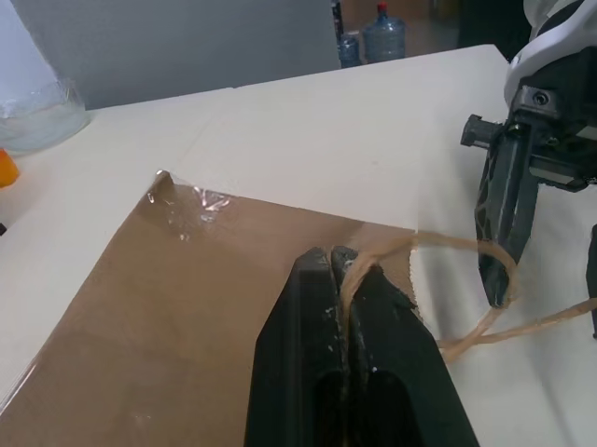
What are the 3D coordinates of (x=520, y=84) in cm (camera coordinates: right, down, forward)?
(9.7, -6.2, 15.8)

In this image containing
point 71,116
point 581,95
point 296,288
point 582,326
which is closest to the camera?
point 296,288

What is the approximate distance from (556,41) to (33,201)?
51.7cm

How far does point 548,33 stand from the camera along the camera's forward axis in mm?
149

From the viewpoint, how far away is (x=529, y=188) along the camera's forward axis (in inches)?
5.24

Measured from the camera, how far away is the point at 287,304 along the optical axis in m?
0.070

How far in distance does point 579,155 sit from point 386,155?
20.8 centimetres

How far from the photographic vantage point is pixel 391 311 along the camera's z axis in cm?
6.6

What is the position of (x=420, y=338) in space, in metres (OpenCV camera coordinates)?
(0.021, 0.019, 0.063)

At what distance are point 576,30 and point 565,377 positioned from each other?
0.491ft

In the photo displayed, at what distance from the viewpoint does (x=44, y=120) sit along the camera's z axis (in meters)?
0.560

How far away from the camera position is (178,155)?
0.460 m

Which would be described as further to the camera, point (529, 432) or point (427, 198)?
point (427, 198)

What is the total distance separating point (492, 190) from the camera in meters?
0.137

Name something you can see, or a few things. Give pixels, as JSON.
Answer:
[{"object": "thin twisted tan cord handle", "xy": [358, 271]}]

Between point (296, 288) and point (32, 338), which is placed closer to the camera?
point (296, 288)

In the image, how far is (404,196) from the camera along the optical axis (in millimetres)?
301

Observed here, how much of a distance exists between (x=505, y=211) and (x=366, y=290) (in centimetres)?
8.0
